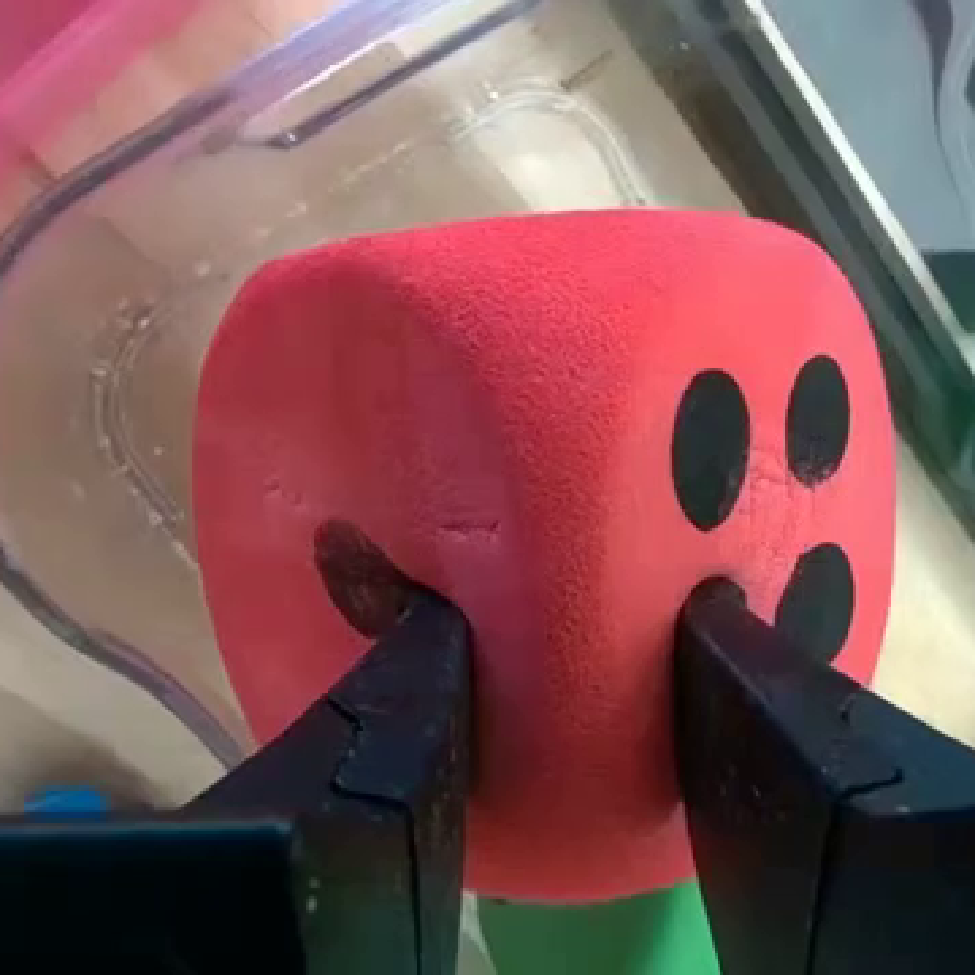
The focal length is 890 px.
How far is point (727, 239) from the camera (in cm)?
10.0
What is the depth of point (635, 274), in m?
0.092
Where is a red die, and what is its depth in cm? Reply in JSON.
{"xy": [545, 407], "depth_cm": 8.7}
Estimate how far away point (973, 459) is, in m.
0.280
